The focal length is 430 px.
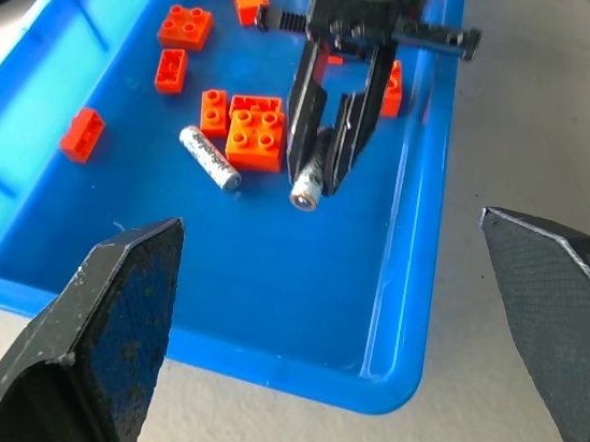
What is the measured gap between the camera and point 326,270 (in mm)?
220

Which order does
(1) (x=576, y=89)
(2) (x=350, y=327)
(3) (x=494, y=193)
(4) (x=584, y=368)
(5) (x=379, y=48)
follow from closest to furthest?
(4) (x=584, y=368), (5) (x=379, y=48), (2) (x=350, y=327), (3) (x=494, y=193), (1) (x=576, y=89)

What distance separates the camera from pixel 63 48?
248 mm

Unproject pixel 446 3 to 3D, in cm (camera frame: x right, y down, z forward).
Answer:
(8.2, -11.7, 22.5)

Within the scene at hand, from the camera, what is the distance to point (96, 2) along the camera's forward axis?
26.4 cm

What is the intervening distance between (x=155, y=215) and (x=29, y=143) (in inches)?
3.30

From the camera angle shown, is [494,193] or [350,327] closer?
[350,327]

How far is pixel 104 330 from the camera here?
0.062 m

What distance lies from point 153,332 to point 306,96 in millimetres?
143

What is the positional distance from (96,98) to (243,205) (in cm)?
12.8

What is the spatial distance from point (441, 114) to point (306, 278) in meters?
0.103

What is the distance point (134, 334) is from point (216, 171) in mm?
173

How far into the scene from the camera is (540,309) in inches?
3.08

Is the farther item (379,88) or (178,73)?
(178,73)

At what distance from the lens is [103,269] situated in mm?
69

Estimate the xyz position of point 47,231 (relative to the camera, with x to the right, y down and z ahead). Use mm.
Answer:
(-136, 6, 234)

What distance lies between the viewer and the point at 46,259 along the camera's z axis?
8.91 inches

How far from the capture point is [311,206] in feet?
0.672

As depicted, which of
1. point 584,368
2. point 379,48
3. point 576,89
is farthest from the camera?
point 576,89

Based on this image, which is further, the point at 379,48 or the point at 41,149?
the point at 41,149

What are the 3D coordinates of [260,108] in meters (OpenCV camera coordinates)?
(-0.021, -0.068, 0.256)

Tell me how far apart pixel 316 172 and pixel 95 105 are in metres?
0.163

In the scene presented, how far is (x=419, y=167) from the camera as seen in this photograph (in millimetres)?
194
